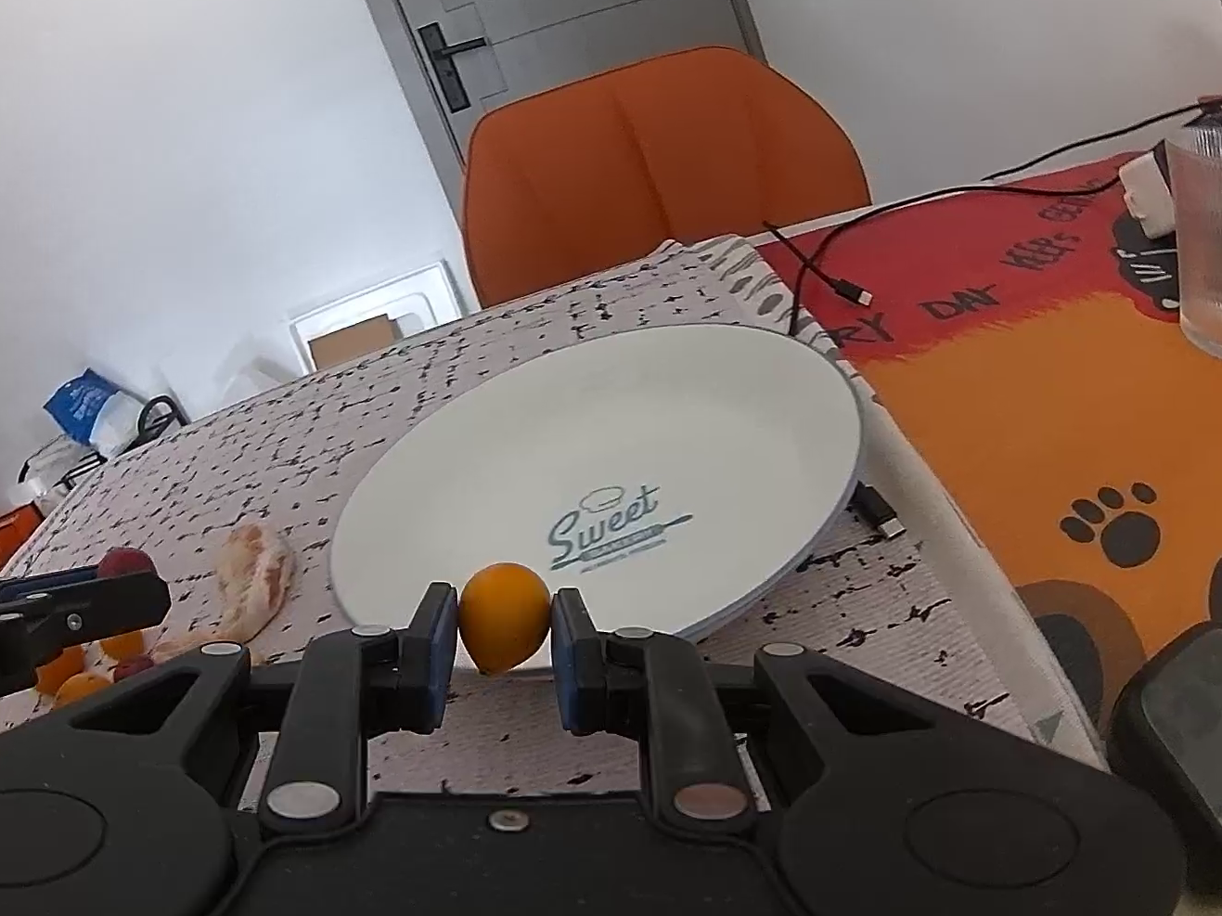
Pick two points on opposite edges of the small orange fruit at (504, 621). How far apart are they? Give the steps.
Actual size ≈ 2.1 cm
Opposite edges: (504, 563), (504, 672)
Size in pixels = 672 - 563 = 109 px
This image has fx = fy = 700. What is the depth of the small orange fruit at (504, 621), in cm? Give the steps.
Distance = focal length · actual size / size in pixels = 700 · 2.1 / 109 = 13.5 cm
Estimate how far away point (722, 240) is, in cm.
51.3
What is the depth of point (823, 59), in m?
1.165
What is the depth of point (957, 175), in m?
0.867
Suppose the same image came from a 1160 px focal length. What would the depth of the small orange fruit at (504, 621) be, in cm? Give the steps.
Distance = focal length · actual size / size in pixels = 1160 · 2.1 / 109 = 22.3 cm
